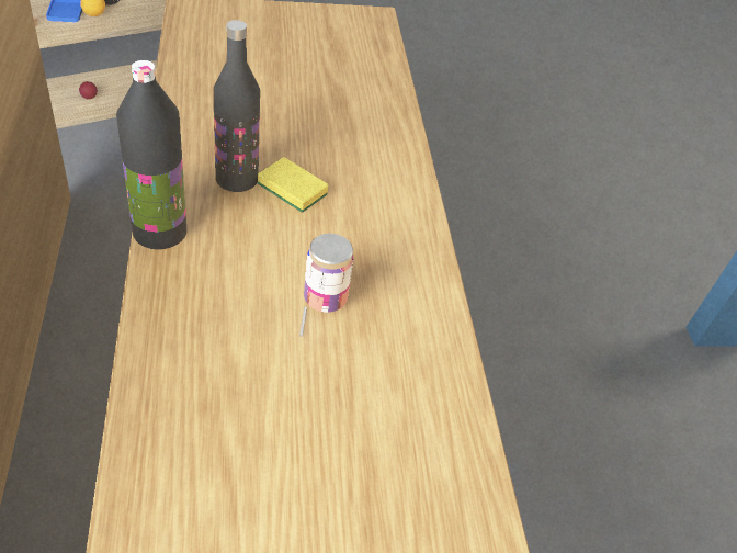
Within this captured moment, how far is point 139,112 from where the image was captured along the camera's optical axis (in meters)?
1.072

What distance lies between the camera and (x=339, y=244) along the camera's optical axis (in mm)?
1149

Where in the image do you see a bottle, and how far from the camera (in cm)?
(236,116), 125.0 cm

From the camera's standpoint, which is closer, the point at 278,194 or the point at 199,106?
the point at 278,194

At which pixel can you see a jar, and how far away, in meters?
[328, 272], 1.133 meters

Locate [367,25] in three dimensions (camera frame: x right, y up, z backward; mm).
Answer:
(-2, 583, -1809)

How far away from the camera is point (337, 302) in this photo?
118.6cm

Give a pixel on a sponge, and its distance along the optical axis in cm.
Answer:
(293,184), 136.0 cm

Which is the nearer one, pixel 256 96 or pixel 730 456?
pixel 256 96

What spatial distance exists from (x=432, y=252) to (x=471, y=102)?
1612mm

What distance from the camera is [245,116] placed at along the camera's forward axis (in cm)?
125.4

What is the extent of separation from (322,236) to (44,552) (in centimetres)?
92.4

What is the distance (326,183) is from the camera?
4.504 feet

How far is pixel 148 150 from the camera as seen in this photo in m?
1.104

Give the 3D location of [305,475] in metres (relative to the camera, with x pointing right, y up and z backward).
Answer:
(-0.082, -0.259, -1.012)

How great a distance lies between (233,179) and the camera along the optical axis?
1.345m

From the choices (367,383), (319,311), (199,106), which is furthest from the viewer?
(199,106)

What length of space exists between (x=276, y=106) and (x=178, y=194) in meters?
0.429

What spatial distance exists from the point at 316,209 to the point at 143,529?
24.71 inches

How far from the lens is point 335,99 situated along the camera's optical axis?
62.73 inches
